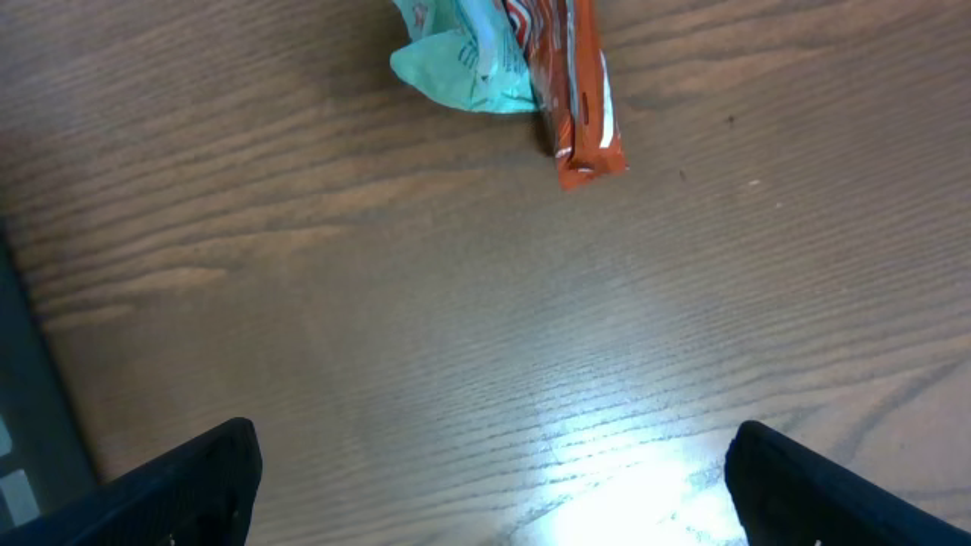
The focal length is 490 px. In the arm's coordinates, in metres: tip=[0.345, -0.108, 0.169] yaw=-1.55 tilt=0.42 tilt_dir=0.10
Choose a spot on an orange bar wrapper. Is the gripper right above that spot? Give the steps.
Orange bar wrapper: at (557, 67)
Where the gripper would land: (497, 323)
Gap right in the image ≈ 0.027 m
Gap up in the image ≈ 0.127 m
Image right, in the arm's axes = (cos(yaw), sin(yaw)) = (cos(-1.55), sin(-1.55)) = (0.021, -1.000)
Image up, in the arm's axes = (-sin(yaw), cos(yaw)) = (1.000, 0.021)
Move = gap right × image right + gap up × image up = 0.027 × (0.021, -1.000) + 0.127 × (1.000, 0.021) = (0.128, -0.024) m
Target = tip + move = (0.345, -0.108) + (0.128, -0.024) = (0.473, -0.132) m
Distance to move = √(0.128² + (-0.024)²) = 0.130 m
Lined up (within 0.02 m)? 0.130 ≥ 0.02, so no
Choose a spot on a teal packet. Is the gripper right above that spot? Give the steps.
Teal packet: at (460, 62)
Where the gripper would land: (497, 323)
Gap right in the image ≈ -0.018 m
Gap up in the image ≈ 0.124 m
Image right, in the arm's axes = (cos(yaw), sin(yaw)) = (cos(-1.55), sin(-1.55)) = (0.021, -1.000)
Image up, in the arm's axes = (-sin(yaw), cos(yaw)) = (1.000, 0.021)
Move = gap right × image right + gap up × image up = -0.018 × (0.021, -1.000) + 0.124 × (1.000, 0.021) = (0.124, 0.021) m
Target = tip + move = (0.345, -0.108) + (0.124, 0.021) = (0.469, -0.087) m
Distance to move = √(0.124² + 0.021²) = 0.126 m
Lined up (within 0.02 m)? 0.126 ≥ 0.02, so no
